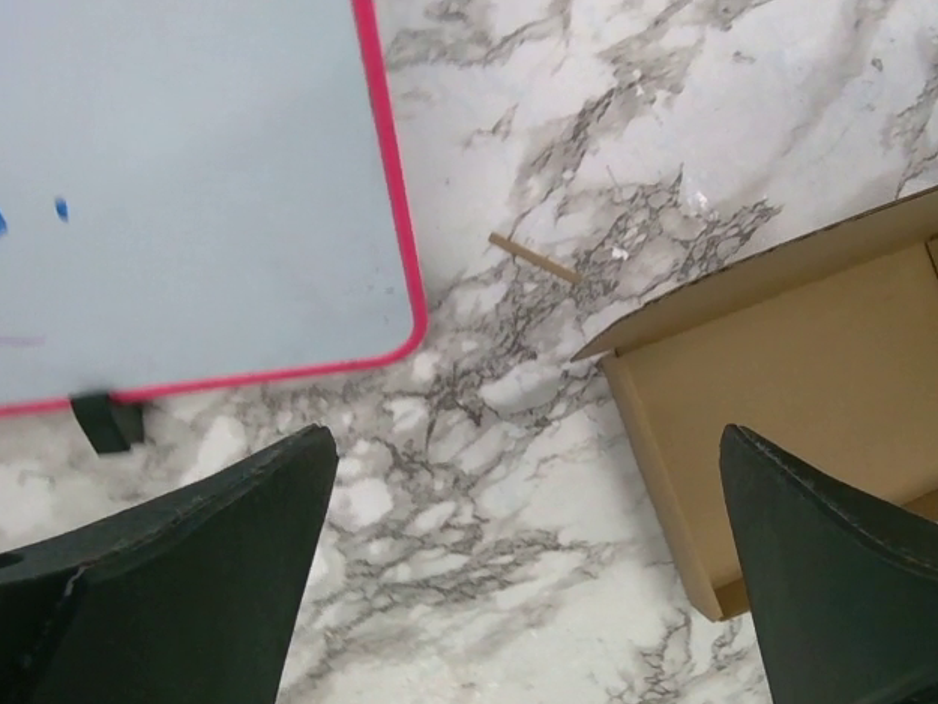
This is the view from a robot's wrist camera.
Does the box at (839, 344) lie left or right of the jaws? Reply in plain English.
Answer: That's right.
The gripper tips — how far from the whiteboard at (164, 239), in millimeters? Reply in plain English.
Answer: 156 mm away.
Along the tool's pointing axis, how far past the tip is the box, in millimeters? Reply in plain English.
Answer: Approximately 145 mm.
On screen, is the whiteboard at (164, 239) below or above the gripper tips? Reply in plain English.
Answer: In the picture, the whiteboard at (164, 239) is above the gripper tips.
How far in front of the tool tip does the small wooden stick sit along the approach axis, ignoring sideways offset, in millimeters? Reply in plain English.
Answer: Around 168 mm to go.
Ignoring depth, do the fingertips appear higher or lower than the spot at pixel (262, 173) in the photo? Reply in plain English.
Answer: The fingertips are lower in the photo.
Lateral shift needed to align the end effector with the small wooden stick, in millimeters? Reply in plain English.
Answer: 19 mm left to line up with the small wooden stick.
